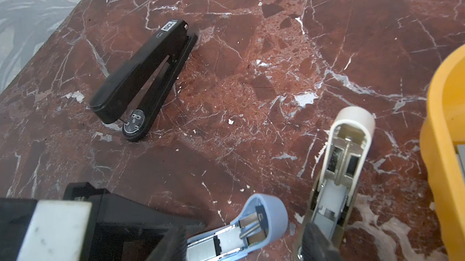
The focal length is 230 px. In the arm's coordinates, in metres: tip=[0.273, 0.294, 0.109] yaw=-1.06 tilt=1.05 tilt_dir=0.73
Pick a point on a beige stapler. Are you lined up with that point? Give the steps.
Beige stapler: at (343, 158)
Going straight down, the gripper lands at: (273, 239)
Error right in the picture ≈ 0.050 m
Error up in the picture ≈ 0.040 m
Picture right, in the arm's axes = (cos(yaw), sin(yaw)) = (cos(-1.06), sin(-1.06)) = (0.489, -0.872)
Picture up, in the arm's axes = (-sin(yaw), cos(yaw)) = (0.872, 0.489)
Move = error right * picture right + error up * picture up = 0.050 * (0.489, -0.872) + 0.040 * (0.872, 0.489) = (0.059, -0.024) m
New position = tip + move = (0.273, 0.294) + (0.059, -0.024) = (0.332, 0.270) m
Length of the move = sqrt(0.059^2 + (-0.024)^2) = 0.064 m
Lined up (within 0.02 m)? 0.064 >= 0.02, so no
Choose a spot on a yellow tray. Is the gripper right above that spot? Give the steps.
Yellow tray: at (437, 124)
Going straight down, the gripper lands at: (273, 239)
Error right in the picture ≈ 0.096 m
Error up in the picture ≈ 0.045 m
Picture right, in the arm's axes = (cos(yaw), sin(yaw)) = (cos(-1.06), sin(-1.06)) = (0.489, -0.872)
Picture up, in the arm's axes = (-sin(yaw), cos(yaw)) = (0.872, 0.489)
Move = error right * picture right + error up * picture up = 0.096 * (0.489, -0.872) + 0.045 * (0.872, 0.489) = (0.086, -0.062) m
New position = tip + move = (0.273, 0.294) + (0.086, -0.062) = (0.359, 0.232) m
Length of the move = sqrt(0.086^2 + (-0.062)^2) = 0.106 m
Lined up (within 0.02 m)? 0.106 >= 0.02, so no
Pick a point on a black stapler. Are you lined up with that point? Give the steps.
Black stapler: at (143, 78)
Going straight down, the gripper lands at: (273, 239)
Error right in the picture ≈ -0.136 m
Error up in the picture ≈ 0.150 m
Picture right, in the arm's axes = (cos(yaw), sin(yaw)) = (cos(-1.06), sin(-1.06)) = (0.489, -0.872)
Picture up, in the arm's axes = (-sin(yaw), cos(yaw)) = (0.872, 0.489)
Move = error right * picture right + error up * picture up = -0.136 * (0.489, -0.872) + 0.150 * (0.872, 0.489) = (0.064, 0.192) m
New position = tip + move = (0.273, 0.294) + (0.064, 0.192) = (0.337, 0.486) m
Length of the move = sqrt(0.064^2 + 0.192^2) = 0.202 m
Lined up (within 0.02 m)? 0.202 >= 0.02, so no
